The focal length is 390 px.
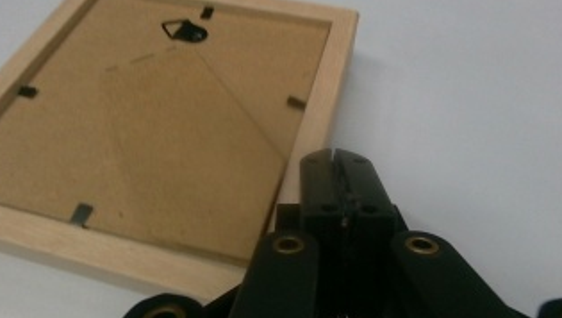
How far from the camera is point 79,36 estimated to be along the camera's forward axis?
0.155 m

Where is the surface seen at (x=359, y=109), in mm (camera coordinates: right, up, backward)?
(34, 21, -165)

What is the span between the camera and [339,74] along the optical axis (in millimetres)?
130

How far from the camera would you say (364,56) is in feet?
0.597

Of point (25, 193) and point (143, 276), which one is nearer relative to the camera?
point (143, 276)

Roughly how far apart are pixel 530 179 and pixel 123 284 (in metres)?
0.145

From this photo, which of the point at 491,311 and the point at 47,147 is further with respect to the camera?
the point at 47,147

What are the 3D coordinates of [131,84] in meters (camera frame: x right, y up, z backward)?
(-0.049, 0.024, -0.129)

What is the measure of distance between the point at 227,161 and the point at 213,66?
0.045 meters

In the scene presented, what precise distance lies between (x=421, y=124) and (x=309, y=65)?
0.184 ft

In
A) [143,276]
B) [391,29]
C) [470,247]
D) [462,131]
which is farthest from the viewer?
[391,29]

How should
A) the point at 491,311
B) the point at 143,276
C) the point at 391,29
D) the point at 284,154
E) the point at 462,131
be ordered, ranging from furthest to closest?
1. the point at 391,29
2. the point at 462,131
3. the point at 284,154
4. the point at 143,276
5. the point at 491,311

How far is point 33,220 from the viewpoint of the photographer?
11.3 cm

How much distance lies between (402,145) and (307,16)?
6.3 centimetres

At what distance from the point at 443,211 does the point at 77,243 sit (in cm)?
12.0

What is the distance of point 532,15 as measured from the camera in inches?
7.66

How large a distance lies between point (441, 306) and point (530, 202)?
10.9 cm

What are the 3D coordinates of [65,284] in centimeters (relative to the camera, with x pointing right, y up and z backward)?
(-7.1, -4.2, -13.0)

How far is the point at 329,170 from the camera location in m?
0.093

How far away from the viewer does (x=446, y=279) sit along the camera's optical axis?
0.200ft

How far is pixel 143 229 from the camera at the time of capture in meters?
0.113

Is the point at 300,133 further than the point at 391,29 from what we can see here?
No

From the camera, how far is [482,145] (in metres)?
0.153
